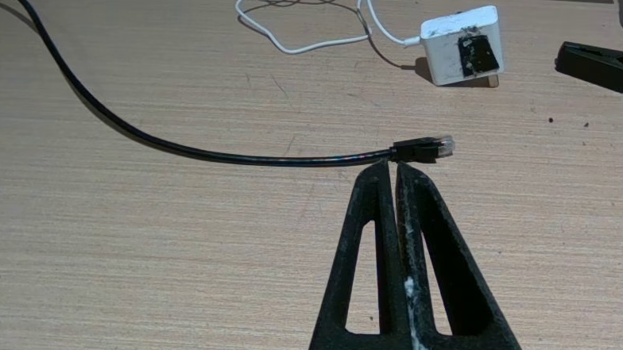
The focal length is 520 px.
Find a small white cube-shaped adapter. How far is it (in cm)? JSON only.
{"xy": [462, 41], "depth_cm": 42.2}
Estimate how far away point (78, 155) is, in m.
0.385
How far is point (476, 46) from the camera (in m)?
0.422
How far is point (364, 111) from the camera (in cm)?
43.5
